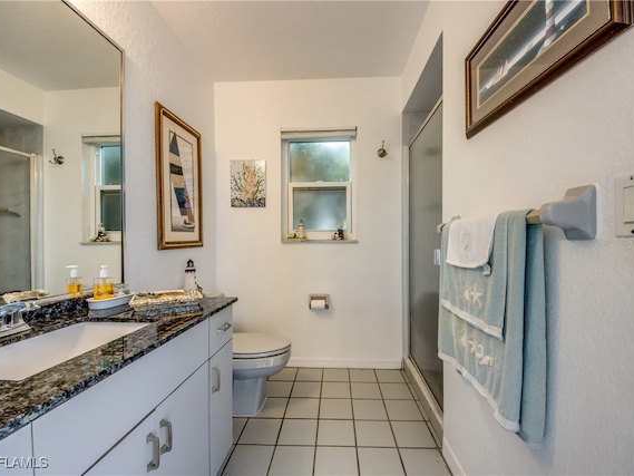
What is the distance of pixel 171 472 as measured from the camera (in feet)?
2.88

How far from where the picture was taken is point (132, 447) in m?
0.71

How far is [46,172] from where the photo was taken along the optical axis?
1038mm

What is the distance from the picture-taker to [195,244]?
1.97m

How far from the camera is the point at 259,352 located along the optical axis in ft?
5.34

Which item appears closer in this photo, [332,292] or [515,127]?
[515,127]

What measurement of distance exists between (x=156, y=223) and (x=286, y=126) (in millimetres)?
1292

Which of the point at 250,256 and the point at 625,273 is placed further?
the point at 250,256

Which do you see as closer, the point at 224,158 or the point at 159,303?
the point at 159,303

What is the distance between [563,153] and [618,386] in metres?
0.51

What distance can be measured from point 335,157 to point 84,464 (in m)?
2.22

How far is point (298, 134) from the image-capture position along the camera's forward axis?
225 centimetres

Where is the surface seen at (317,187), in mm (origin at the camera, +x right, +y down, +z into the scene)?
(9, -444, 2346)

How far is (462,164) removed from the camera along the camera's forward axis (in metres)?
1.12

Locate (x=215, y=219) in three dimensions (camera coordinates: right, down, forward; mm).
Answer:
(-872, -165, 2345)

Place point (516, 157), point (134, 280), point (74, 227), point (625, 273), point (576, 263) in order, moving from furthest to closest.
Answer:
point (134, 280) > point (74, 227) > point (516, 157) > point (576, 263) > point (625, 273)

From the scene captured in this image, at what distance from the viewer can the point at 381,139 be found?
7.23ft

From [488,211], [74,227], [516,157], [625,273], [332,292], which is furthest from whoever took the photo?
[332,292]

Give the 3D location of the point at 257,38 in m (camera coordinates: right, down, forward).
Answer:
(-0.39, -1.33, 1.78)

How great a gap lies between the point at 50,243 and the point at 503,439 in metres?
1.77

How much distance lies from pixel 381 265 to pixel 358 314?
0.46m

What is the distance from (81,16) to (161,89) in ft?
1.59

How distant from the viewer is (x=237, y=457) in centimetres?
138
